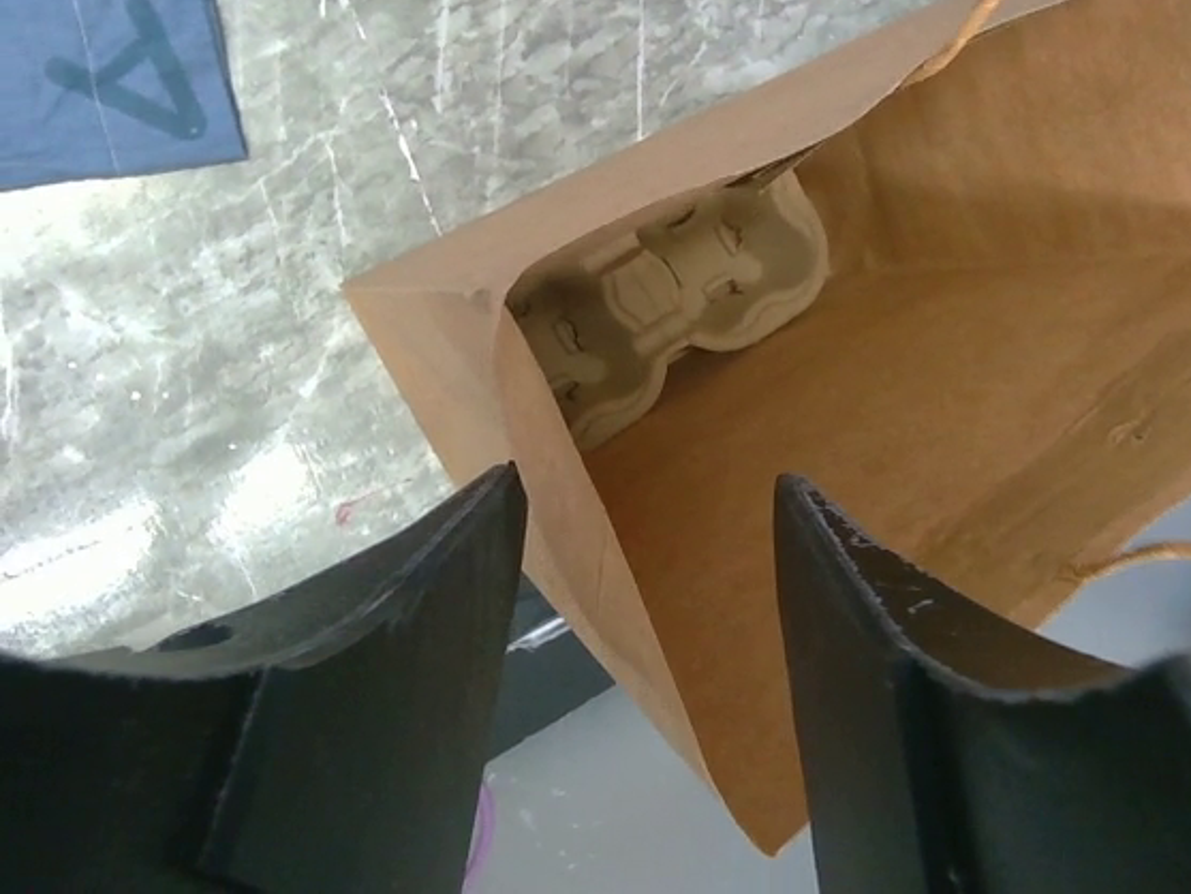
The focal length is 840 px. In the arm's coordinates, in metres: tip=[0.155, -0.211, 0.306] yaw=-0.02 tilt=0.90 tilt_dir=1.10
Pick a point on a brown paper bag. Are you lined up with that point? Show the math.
Brown paper bag: pixel (1085, 242)
Where the gripper would land, going straight down: (379, 366)
Error right in the picture ≈ 0.231 m
Error up in the picture ≈ 0.058 m
Picture right, in the arm's axes = (cos(yaw), sin(yaw)) = (cos(-0.02), sin(-0.02)) = (1.000, -0.020)
Picture up, in the arm's axes = (-sin(yaw), cos(yaw)) = (0.020, 1.000)
Move = error right × picture right + error up × picture up = 0.231 × (1.000, -0.020) + 0.058 × (0.020, 1.000) = (0.232, 0.053) m
Target = tip + move = (0.155, -0.211) + (0.232, 0.053) = (0.387, -0.158) m
Distance to move = √(0.232² + 0.053²) = 0.238 m
Lined up (within 0.02 m)? 0.238 ≥ 0.02, so no
